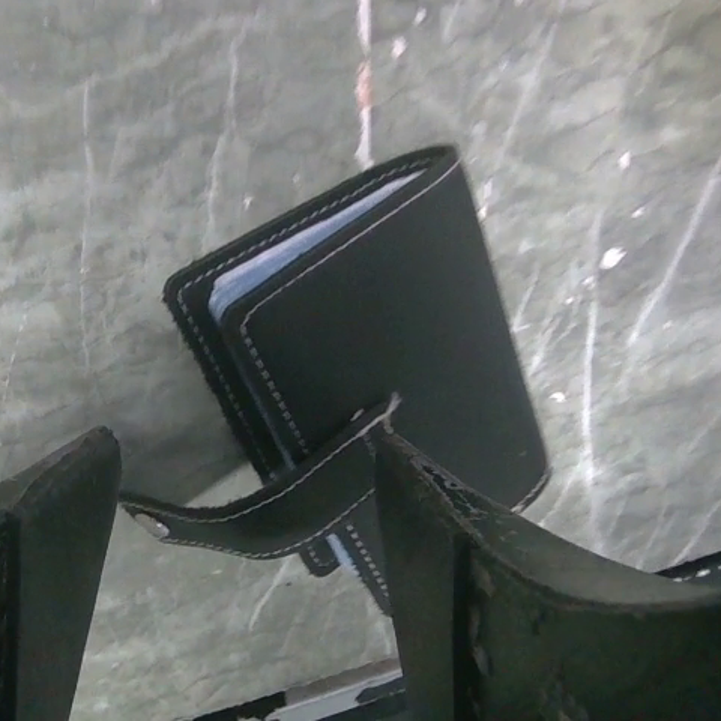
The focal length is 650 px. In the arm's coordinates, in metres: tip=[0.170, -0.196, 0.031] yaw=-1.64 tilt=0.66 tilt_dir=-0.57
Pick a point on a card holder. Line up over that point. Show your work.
Card holder: at (341, 319)
Spot straight below the gripper: (225, 415)
Offset right in the picture ≈ 0.023 m
Offset up in the picture ≈ 0.027 m
Picture right, in the arm's axes = (cos(yaw), sin(yaw)) = (cos(-1.64), sin(-1.64)) = (-0.069, -0.998)
Picture up, in the arm's axes = (-sin(yaw), cos(yaw)) = (0.998, -0.069)
Move = offset right × picture right + offset up × picture up = 0.023 × (-0.069, -0.998) + 0.027 × (0.998, -0.069) = (0.025, -0.025) m
Goal = tip + move = (0.170, -0.196) + (0.025, -0.025) = (0.195, -0.221) m
Distance to move = √(0.025² + (-0.025)²) = 0.035 m
Lined up before the move (within 0.02 m)? 0.035 ≥ 0.02, so no
